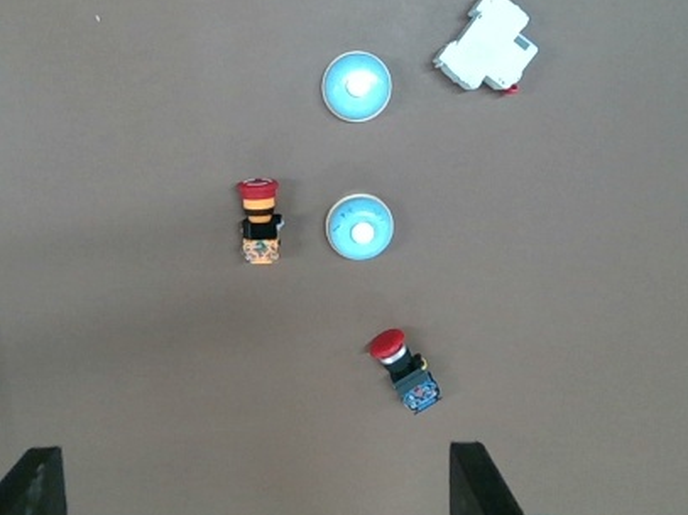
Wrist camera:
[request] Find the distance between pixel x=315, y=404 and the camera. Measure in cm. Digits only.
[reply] 67.3
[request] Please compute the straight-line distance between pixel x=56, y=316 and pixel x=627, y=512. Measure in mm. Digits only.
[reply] 622
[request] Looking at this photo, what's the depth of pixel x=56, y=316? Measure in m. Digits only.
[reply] 0.639
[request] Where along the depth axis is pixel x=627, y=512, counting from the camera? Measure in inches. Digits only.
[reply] 28.1
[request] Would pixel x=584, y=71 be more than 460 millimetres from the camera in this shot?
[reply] Yes.
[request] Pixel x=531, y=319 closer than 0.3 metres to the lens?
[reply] No.
